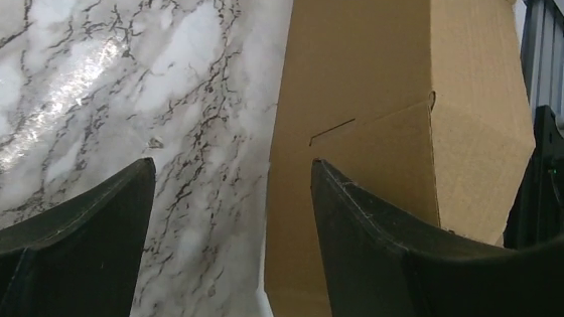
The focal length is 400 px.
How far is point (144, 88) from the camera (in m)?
0.180
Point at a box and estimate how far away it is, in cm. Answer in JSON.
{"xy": [403, 91], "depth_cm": 14.0}
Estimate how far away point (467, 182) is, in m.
0.126
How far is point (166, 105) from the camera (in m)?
0.185
